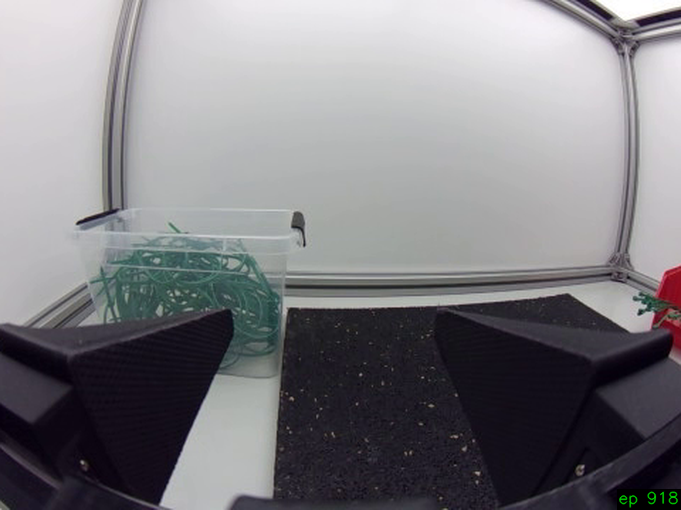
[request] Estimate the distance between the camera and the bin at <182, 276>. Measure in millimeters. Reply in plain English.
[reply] Its depth is about 300 mm.
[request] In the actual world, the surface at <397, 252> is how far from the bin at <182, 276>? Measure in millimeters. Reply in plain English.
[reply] Estimated: 458 mm.
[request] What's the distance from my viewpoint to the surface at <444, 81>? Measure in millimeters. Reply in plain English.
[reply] It's roughly 572 mm from the lens.
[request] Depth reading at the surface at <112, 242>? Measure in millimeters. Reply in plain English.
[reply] 281 mm or so.
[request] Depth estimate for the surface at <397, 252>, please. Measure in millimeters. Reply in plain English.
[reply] The surface at <397, 252> sits about 661 mm away.
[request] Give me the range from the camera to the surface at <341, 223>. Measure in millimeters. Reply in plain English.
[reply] Around 631 mm.
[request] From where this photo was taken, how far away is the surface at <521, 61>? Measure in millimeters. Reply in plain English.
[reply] That's 570 mm.
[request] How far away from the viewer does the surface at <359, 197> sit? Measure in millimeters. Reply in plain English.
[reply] It's 621 mm away.
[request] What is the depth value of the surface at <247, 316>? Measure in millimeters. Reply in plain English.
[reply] About 325 mm from the camera.
